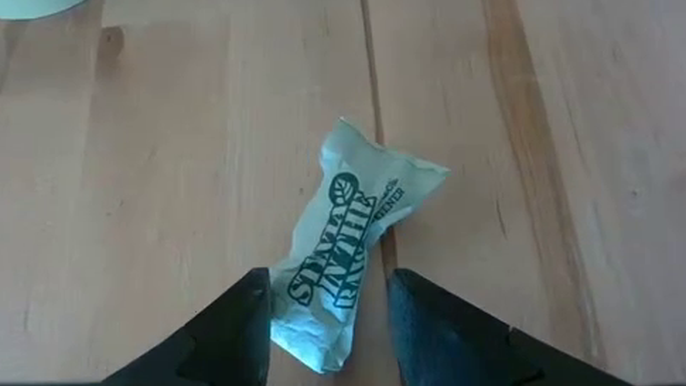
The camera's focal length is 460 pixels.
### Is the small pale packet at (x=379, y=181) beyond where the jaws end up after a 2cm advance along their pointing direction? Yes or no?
No

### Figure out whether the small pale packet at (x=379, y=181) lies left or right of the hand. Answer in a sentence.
Relative to the gripper, the small pale packet at (x=379, y=181) is on the right.

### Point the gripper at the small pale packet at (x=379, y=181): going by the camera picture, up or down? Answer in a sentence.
In my own camera frame, to point at the small pale packet at (x=379, y=181) I have to go up.

